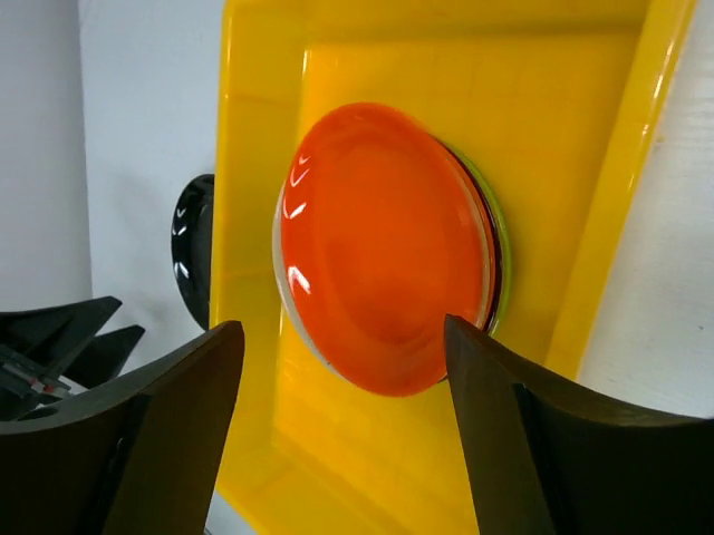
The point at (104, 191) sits 588 mm from the camera.
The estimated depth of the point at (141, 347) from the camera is 579 mm.
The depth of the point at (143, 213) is 517 mm.
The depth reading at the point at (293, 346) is 360 mm.
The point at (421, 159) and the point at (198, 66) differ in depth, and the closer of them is the point at (421, 159).
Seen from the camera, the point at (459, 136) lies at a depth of 240 mm.
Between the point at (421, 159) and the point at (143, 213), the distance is 415 mm.
